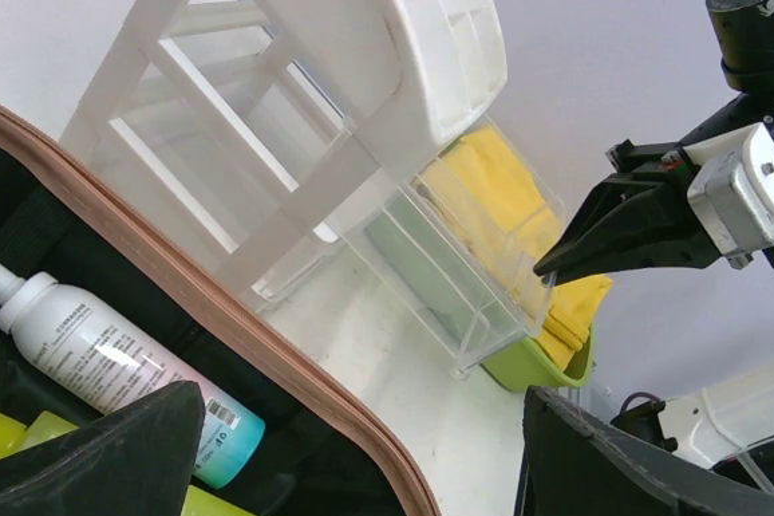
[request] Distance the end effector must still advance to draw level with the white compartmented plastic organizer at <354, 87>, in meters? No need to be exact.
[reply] approximately 0.20 metres
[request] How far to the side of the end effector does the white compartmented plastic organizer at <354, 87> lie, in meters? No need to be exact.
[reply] 0.01 metres to the left
